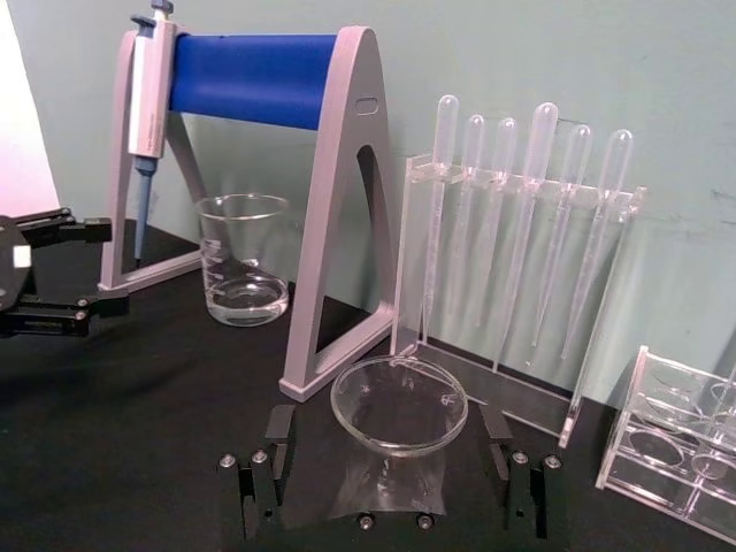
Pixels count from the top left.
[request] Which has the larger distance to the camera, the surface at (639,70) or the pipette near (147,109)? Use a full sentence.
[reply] In this photo, of the surface at (639,70) and the pipette near (147,109), the more distant one is the pipette near (147,109).
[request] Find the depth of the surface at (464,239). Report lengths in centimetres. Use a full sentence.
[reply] The surface at (464,239) lies at roughly 39.6 cm from the camera.
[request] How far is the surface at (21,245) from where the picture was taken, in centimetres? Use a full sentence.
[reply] Measured from the camera, the surface at (21,245) is 29.0 cm away.
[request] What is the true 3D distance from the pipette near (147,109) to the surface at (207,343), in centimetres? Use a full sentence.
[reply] In the real scene, the pipette near (147,109) and the surface at (207,343) are separated by 22.1 cm, point to point.
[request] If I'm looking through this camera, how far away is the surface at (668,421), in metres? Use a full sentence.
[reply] The distance between the lens and the surface at (668,421) is 0.325 m.
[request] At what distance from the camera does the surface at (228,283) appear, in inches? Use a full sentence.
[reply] The surface at (228,283) lies at roughly 17.6 in from the camera.
